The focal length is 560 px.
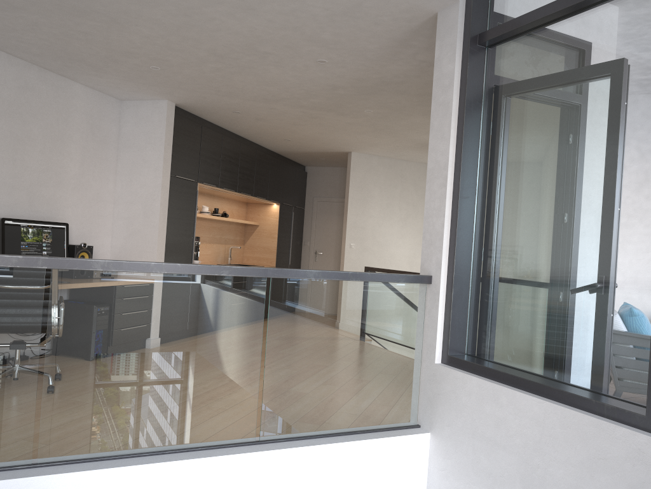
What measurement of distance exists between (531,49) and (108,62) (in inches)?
142

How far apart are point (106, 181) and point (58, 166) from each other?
2.31 feet

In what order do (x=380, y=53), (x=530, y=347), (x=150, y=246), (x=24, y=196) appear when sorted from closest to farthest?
(x=530, y=347), (x=380, y=53), (x=24, y=196), (x=150, y=246)

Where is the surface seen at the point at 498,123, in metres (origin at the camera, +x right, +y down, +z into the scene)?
(0.97, -0.67, 3.16)

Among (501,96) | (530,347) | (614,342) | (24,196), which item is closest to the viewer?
(614,342)

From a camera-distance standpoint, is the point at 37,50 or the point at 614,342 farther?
the point at 37,50

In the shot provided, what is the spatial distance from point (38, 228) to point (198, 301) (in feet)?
10.4

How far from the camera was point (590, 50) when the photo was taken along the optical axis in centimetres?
265

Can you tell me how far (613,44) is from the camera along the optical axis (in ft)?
8.35

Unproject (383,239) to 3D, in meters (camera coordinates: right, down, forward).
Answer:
(0.92, -0.08, 8.88)

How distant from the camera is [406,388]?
3290 mm

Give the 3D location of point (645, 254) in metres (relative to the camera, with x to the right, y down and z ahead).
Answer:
(1.33, 0.04, 2.35)

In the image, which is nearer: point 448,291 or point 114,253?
point 448,291

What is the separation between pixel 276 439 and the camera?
2.92m

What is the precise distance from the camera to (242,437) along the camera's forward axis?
284 centimetres

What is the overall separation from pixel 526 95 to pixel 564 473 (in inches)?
73.3

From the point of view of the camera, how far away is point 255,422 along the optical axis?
9.40 ft

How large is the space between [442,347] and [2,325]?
2.24 meters

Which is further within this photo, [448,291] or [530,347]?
[448,291]

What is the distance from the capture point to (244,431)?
284 centimetres

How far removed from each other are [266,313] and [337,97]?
4621 mm

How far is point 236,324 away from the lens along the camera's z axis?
280 cm

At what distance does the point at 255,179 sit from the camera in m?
8.38
